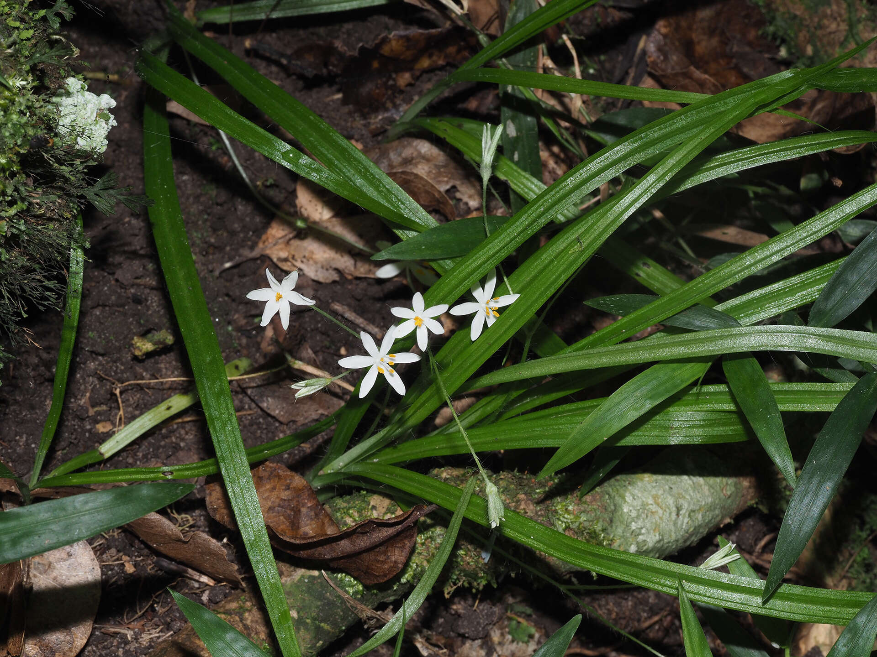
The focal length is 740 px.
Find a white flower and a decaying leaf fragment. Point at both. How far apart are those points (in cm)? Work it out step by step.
White flower: pixel (379, 362), depth ≈ 18.2 cm
Decaying leaf fragment: pixel (319, 527), depth ≈ 20.0 cm
Difference in the image plane ≈ 4.9 cm
Depth difference = 20.0 − 18.2 = 1.8 cm
Distance = √(difference in the image plane² + depth difference²) = √(4.9² + 1.8²) = 5.2 cm
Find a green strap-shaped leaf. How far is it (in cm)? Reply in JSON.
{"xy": [62, 349], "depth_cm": 20.3}
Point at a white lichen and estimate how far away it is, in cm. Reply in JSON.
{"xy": [83, 117], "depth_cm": 19.1}
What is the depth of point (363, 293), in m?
0.247
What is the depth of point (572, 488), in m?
0.214
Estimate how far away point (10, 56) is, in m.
0.170
